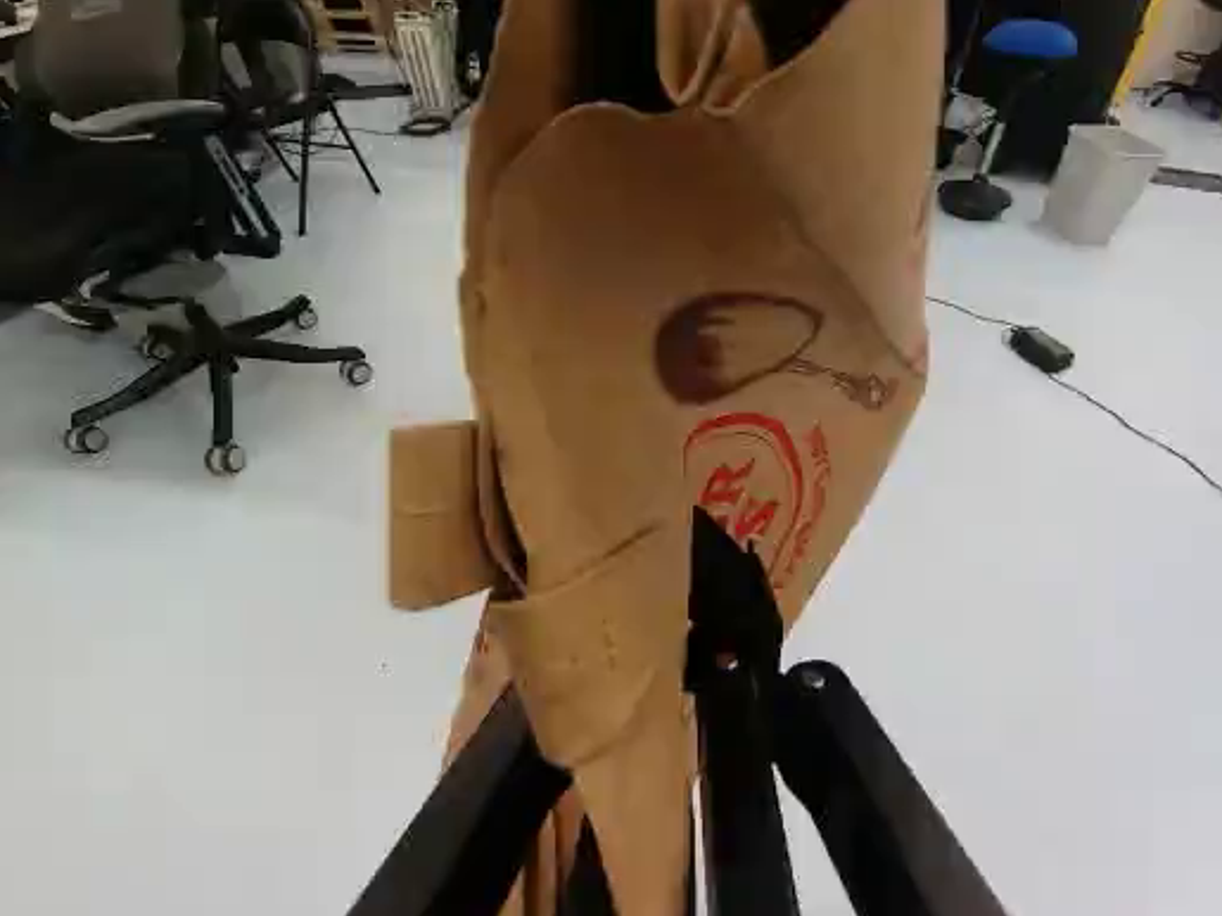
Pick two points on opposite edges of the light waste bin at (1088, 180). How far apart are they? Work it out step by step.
Real span: about 31.7 cm
Opposite edges: (1062, 166), (1133, 204)
Apparent span = sqrt((1133 - 1062)^2 + (204 - 166)^2) = 81 px
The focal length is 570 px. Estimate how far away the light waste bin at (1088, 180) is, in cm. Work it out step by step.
Distance from the camera = focal length * real span / apparent span = 570 * 31.7 / 81 = 223.1 cm
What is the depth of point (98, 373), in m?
1.548
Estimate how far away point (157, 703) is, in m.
0.929
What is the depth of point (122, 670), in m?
0.963
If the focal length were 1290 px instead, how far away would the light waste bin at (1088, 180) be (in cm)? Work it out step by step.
Distance from the camera = focal length * real span / apparent span = 1290 * 31.7 / 81 = 504.9 cm
